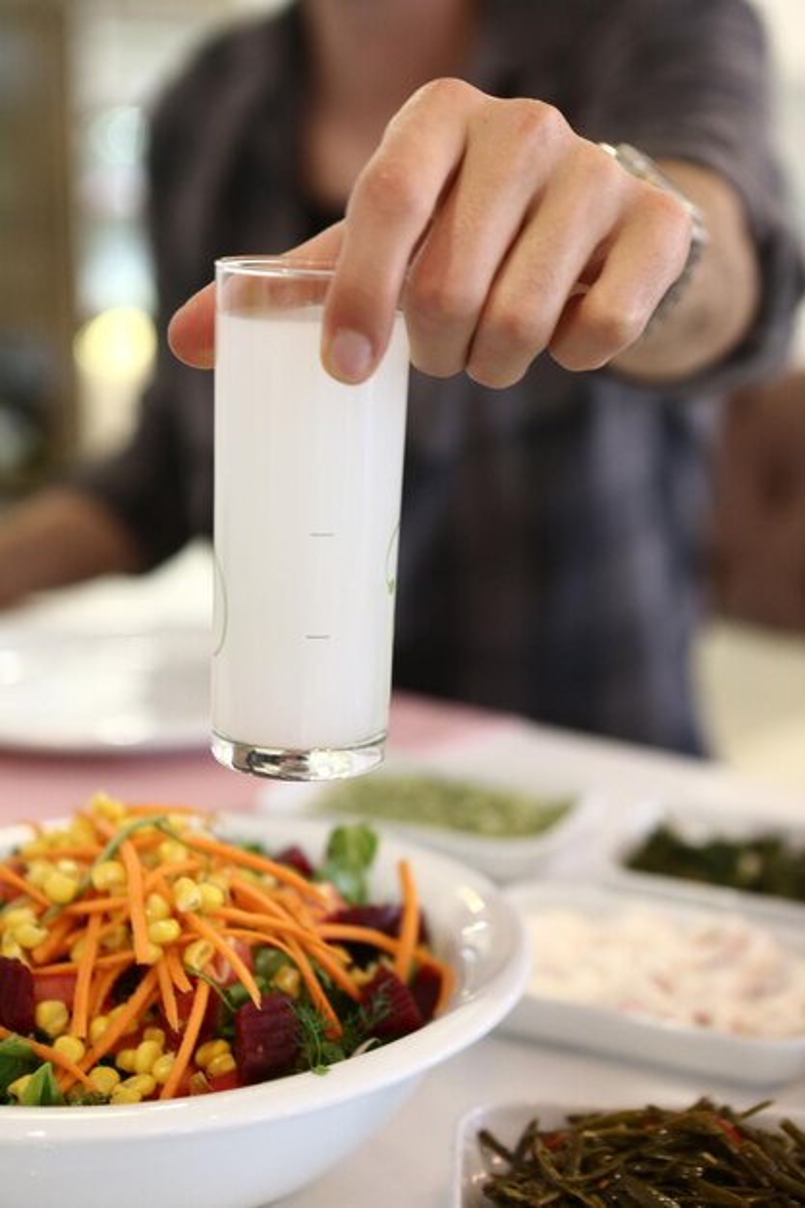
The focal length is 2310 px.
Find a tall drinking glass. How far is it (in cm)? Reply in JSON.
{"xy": [302, 531], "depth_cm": 64.6}
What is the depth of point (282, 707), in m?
0.661
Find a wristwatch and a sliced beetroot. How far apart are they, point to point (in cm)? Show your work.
Wristwatch: pixel (666, 186), depth ≈ 75.9 cm
Sliced beetroot: pixel (265, 1039), depth ≈ 66.2 cm
Gap in the image plane ≈ 29.0 cm
Depth gap = 75.9 − 66.2 = 9.7 cm
Total distance = √(gap in the image plane² + depth gap²) = √(29.0² + 9.7²) = 30.6 cm
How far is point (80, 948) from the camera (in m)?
0.683
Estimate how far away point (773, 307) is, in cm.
103.3
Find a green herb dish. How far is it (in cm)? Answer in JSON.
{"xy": [458, 815], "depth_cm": 97.6}
